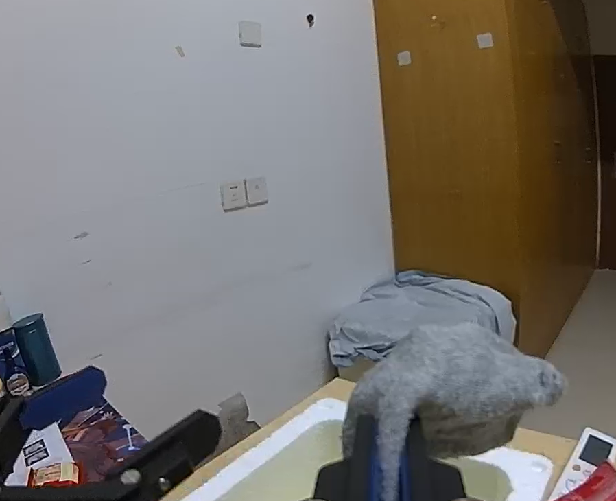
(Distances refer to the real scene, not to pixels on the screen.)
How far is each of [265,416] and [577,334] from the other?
1.936 m

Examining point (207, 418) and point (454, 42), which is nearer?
point (207, 418)

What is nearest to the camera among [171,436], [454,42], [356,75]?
[171,436]

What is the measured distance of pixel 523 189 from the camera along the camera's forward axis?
4.824 feet

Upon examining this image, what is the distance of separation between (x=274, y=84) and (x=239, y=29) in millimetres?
233

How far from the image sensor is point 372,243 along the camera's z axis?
5.838 feet

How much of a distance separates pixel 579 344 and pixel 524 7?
184.1 centimetres

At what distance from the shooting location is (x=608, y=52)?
9.238ft

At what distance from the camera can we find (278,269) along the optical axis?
56.09 inches

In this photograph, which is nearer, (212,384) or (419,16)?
(212,384)

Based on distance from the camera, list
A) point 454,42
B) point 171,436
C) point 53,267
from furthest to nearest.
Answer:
1. point 454,42
2. point 53,267
3. point 171,436

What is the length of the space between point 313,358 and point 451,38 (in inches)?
54.41

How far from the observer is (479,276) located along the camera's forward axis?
1617 millimetres

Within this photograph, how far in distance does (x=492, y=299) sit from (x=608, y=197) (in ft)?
8.741

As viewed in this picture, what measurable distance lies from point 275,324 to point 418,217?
78.7cm

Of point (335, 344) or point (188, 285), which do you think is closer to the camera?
point (188, 285)

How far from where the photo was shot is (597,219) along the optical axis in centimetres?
319.5

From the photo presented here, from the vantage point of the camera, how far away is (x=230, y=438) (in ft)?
4.208

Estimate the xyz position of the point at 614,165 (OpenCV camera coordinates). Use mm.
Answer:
(2686, -902, 3016)

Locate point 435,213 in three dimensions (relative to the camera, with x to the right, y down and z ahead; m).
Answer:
(0.526, -0.162, 1.706)

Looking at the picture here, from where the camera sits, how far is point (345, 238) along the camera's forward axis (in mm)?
1658

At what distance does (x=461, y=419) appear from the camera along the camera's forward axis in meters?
0.116

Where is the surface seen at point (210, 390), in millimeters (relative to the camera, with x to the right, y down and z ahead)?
(-315, 422, 1241)
